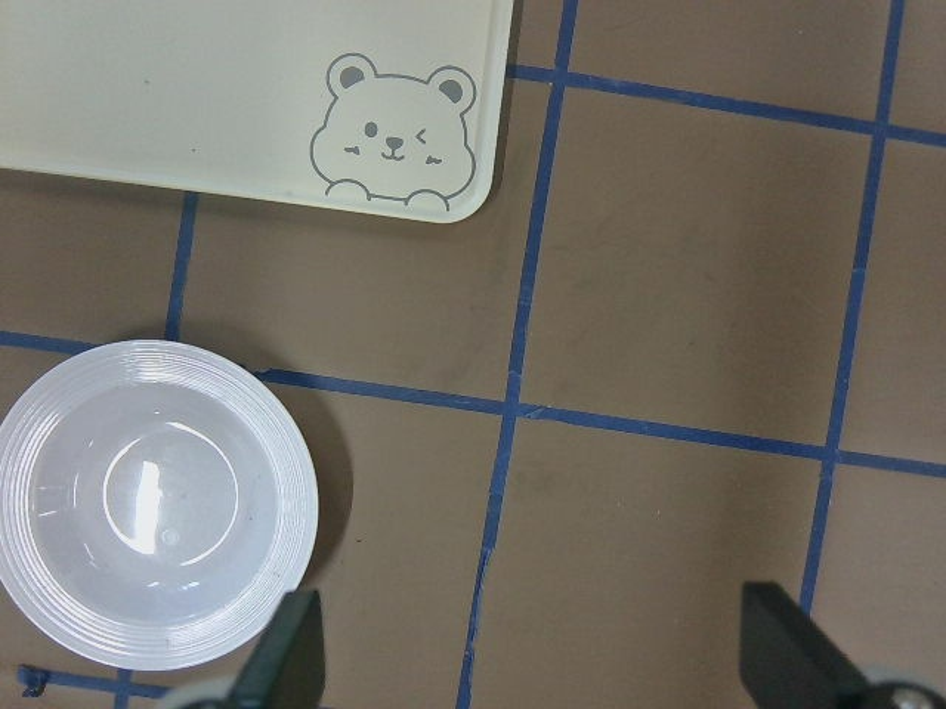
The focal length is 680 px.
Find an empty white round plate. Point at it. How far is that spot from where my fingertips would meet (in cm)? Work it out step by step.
Where the fingertips would meet: at (528, 606), depth ≈ 16.0 cm
Empty white round plate: at (30, 504), depth ≈ 46.3 cm
Forward = object depth - fingertip depth = 46.3 - 16.0 = 30.3 cm
Right of the fingertips ≈ -31.9 cm
Down from the fingertips ≈ 4.6 cm
Distance = √(forward² + right² + down²) = √(30.3² + (-31.9)² + 4.6²) = 44.2 cm
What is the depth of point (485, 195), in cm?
48.5
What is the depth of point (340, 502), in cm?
49.4
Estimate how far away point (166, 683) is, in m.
0.495
